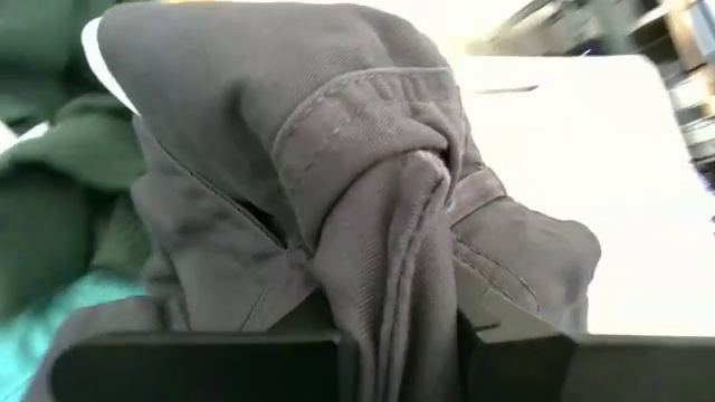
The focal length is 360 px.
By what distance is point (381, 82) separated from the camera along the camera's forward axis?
8.8 cm

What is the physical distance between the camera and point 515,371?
5.0 cm

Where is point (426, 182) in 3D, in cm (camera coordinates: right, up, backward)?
(1.4, 0.4, -7.4)

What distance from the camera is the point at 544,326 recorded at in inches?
2.47

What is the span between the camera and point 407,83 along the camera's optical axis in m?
0.09

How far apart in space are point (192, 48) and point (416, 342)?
100mm

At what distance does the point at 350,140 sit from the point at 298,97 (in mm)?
18

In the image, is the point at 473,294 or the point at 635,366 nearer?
the point at 635,366

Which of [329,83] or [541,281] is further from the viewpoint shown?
[541,281]

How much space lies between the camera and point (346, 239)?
0.08 metres

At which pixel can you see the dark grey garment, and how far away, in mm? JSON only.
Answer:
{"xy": [393, 262], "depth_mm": 71}

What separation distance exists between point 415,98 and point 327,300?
0.172 ft

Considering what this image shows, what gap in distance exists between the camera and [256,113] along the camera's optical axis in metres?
0.09

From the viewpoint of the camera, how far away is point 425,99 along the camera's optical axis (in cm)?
9.1

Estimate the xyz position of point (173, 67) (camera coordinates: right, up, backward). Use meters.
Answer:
(-0.056, 0.041, -0.109)

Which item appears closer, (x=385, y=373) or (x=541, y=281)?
(x=385, y=373)

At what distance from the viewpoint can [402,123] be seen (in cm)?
8.2

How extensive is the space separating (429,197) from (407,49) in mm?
48
